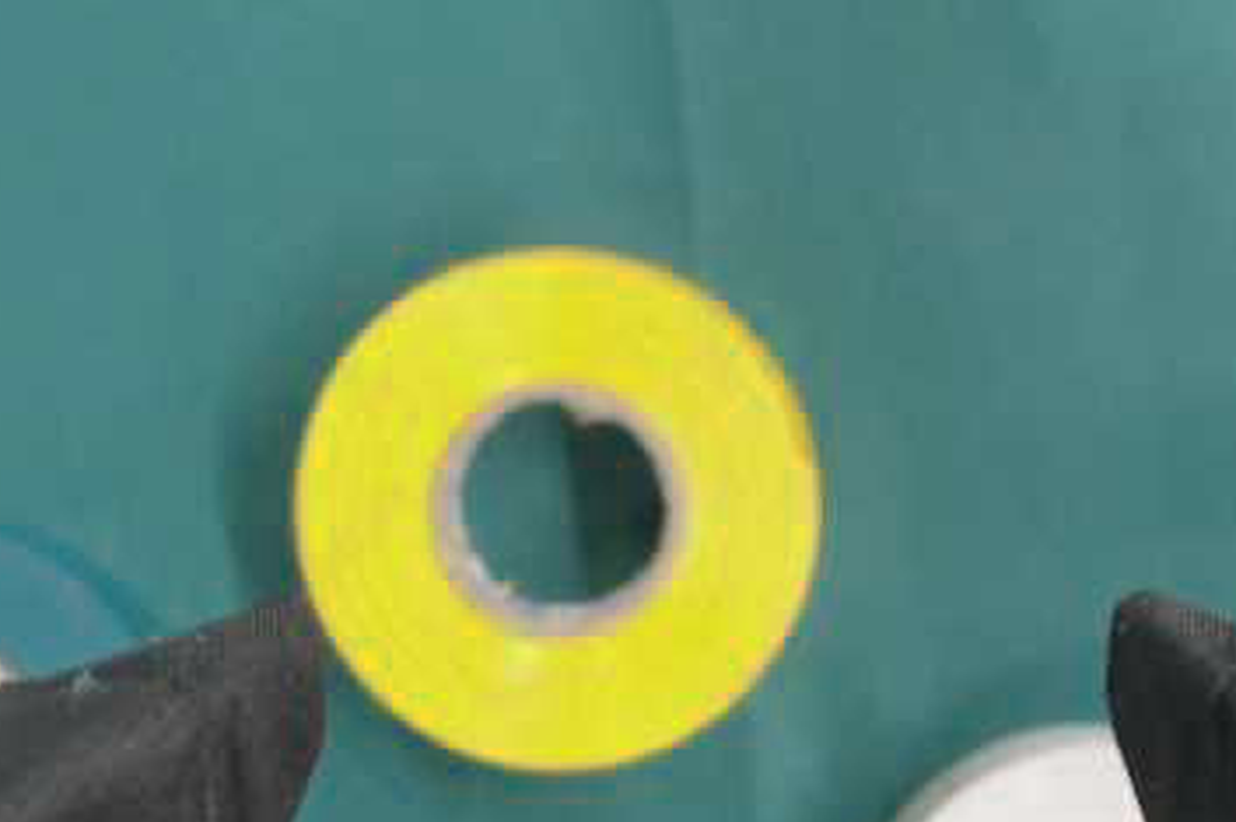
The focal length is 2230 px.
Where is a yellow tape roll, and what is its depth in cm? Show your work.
Location: (554, 687)
Edge pixels: (372, 323), (741, 692)
Apparent span = √((741 - 372)² + (692 - 323)²) = 522 px
Real span ≈ 7.5 cm
Depth = focal length × real span / apparent span = 2230 × 7.5 / 522 = 32.0 cm
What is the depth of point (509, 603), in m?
0.328
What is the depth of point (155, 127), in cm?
33.3
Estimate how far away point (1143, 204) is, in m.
0.337
